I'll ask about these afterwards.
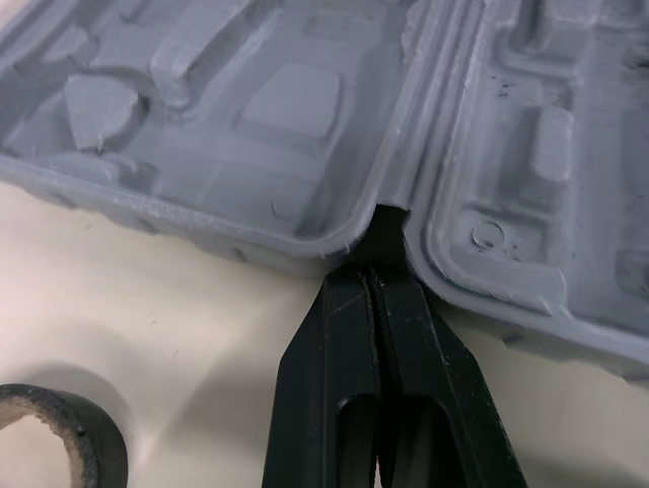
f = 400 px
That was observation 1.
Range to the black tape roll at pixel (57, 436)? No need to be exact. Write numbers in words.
eighty-eight millimetres

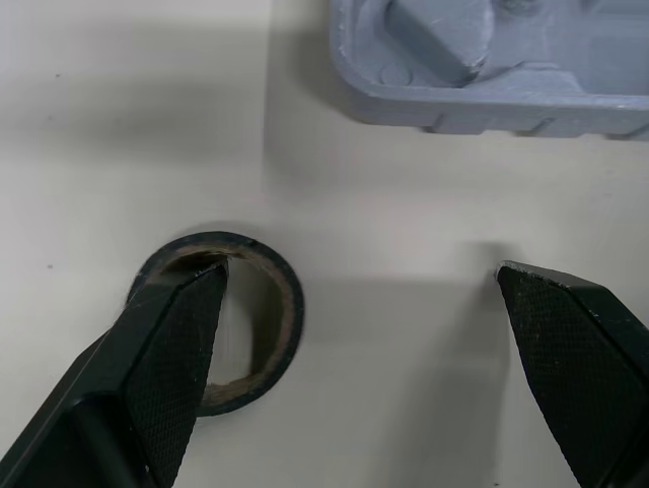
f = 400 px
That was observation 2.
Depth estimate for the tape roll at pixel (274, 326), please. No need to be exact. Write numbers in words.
one hundred millimetres

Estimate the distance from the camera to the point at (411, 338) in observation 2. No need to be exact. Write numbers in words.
one hundred millimetres

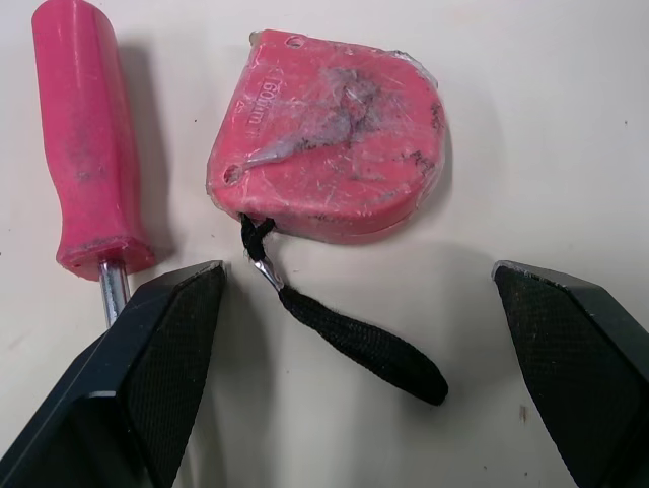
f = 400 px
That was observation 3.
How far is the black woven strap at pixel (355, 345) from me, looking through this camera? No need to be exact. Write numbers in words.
ninety-two millimetres

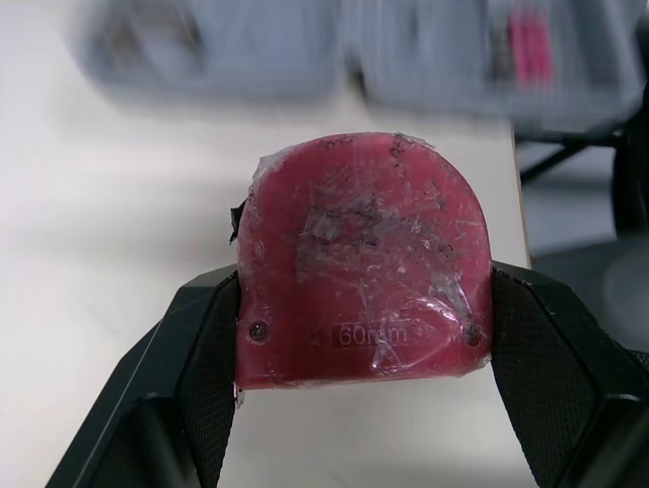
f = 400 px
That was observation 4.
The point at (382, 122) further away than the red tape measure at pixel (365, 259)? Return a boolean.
true

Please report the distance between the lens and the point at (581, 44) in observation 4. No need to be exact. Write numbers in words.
two hundred two millimetres

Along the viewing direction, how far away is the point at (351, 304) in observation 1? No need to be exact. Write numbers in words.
seventy-one millimetres

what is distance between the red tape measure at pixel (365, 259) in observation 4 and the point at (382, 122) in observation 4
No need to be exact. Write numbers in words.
one hundred ten millimetres

